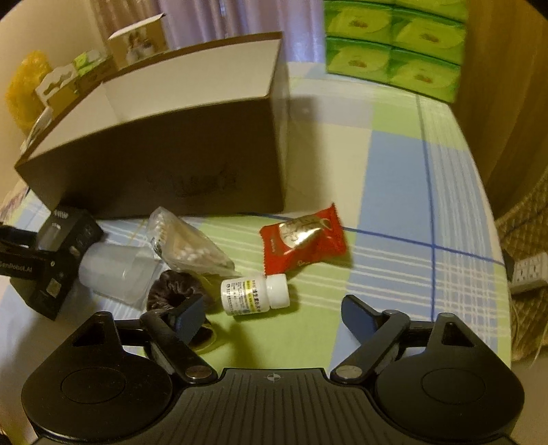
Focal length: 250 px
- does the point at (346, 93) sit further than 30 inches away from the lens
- no
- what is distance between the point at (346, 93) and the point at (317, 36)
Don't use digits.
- forty inches
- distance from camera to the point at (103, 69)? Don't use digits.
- thirty-four inches
